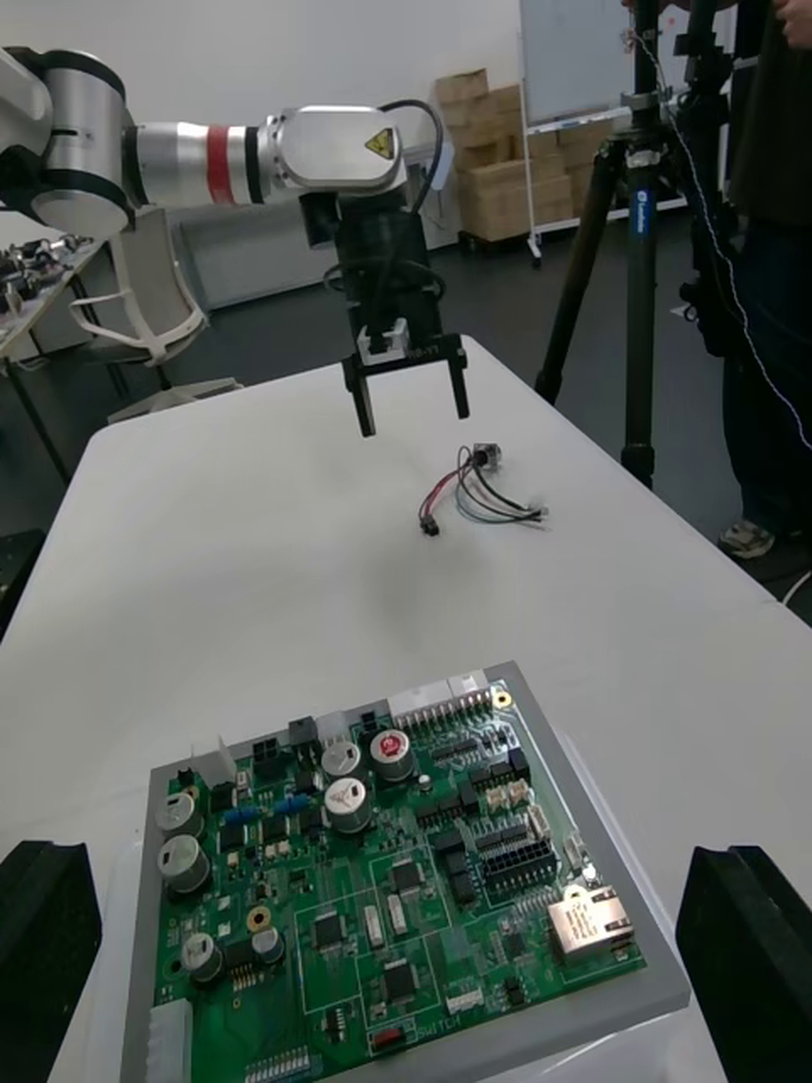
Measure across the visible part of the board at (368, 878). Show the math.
Actual size ≈ 17.0 cm
Opposite edges: (158, 952), (567, 810)
Size in pixels = √((567 − 158)² + (952 − 810)²) = 433 px
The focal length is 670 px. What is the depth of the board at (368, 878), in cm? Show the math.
Distance = focal length × actual size / size in pixels = 670 × 17.0 / 433 = 26.3 cm
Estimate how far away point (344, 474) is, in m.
0.880
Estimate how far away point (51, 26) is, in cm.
377.9
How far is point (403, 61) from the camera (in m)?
4.204
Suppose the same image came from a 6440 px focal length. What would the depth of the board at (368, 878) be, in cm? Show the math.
Distance = focal length × actual size / size in pixels = 6440 × 17.0 / 433 = 252.8 cm
